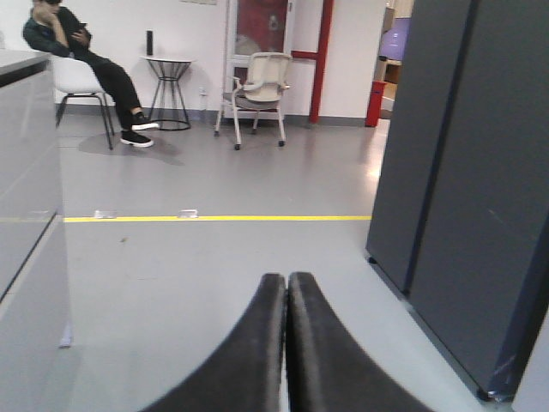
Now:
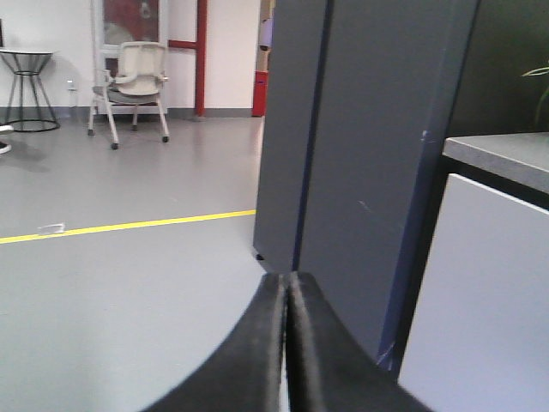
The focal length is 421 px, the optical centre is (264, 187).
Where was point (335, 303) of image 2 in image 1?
[452, 311]
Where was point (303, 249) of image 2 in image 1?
[420, 255]
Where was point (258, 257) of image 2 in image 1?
[371, 259]
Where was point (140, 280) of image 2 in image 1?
[261, 266]
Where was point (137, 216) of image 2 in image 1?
[257, 211]
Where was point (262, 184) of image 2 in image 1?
[380, 190]
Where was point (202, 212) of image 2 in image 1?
[315, 213]
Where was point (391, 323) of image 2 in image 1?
[513, 335]
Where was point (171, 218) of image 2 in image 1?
[287, 215]
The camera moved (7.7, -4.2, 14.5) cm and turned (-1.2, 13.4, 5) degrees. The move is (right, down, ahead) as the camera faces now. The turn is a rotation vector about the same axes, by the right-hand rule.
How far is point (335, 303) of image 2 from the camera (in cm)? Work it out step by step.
In image 1: (452, 311)
Lens distortion: small
With the camera's turn undone = (452, 311) rotated by (1.2, -13.4, -5) degrees = (351, 281)
Parallax in y = 281 - 303 = -22 px
Pixels from centre = 281 - 187 = 94 px
Depth = (focal length · move down - pixels from centre · move ahead) / parallax = (421 · (-4.2) - 94 · 14.5) / (-22) = (-1768.2 - 1363) / (-22) = -3131.2 / (-22) = 142.3 cm
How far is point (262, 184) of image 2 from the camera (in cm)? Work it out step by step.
In image 1: (380, 190)
Lens distortion: small
With the camera's turn undone = (380, 190) rotated by (1.2, -13.4, -5) degrees = (278, 176)
Parallax in x = 278 - 262 = 16 px
Pixels from centre = 278 - 264 = 14 px
Depth = (focal length · move right - pixels from centre · move ahead) / parallax = (421 · 7.7 - 14 · 14.5) / 16 = (3241.7 - 203) / 16 = 3038.7 / 16 = 189.9 cm
